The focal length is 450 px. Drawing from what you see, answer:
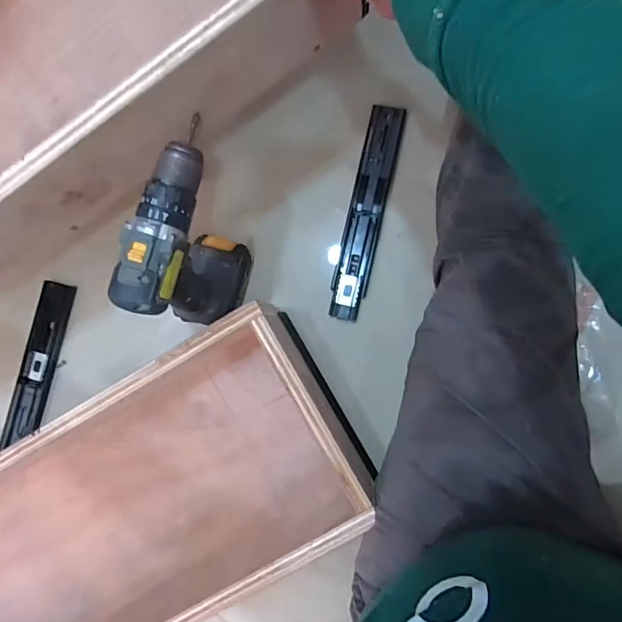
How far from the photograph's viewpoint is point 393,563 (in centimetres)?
40.8

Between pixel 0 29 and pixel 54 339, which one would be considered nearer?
pixel 0 29

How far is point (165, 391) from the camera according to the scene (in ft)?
1.890

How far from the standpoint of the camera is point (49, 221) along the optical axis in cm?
45.8

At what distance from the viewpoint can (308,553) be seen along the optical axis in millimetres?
456

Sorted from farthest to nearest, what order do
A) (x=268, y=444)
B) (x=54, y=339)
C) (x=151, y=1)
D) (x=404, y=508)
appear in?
(x=54, y=339)
(x=268, y=444)
(x=151, y=1)
(x=404, y=508)

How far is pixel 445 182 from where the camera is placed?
520 millimetres

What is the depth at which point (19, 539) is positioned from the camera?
606 mm

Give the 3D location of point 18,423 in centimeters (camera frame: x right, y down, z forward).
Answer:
(-40.4, 15.5, 62.8)

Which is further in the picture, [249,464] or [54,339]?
[54,339]

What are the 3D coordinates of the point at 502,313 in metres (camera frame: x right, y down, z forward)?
(0.179, 0.002, 0.425)

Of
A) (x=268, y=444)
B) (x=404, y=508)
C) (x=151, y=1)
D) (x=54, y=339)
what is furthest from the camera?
(x=54, y=339)

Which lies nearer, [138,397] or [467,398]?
[467,398]

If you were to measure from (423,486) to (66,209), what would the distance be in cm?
43.9

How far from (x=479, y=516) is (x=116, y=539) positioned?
1.476ft

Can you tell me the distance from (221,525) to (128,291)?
33.4cm

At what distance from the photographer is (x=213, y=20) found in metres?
0.352

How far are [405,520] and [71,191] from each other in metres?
0.434

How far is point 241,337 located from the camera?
0.568 meters

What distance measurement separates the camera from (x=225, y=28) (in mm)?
352

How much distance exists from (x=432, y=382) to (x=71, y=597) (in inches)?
21.34

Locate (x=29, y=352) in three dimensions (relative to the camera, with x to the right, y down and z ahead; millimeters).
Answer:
(-390, 58, 630)

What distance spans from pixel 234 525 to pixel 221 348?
22.0 cm
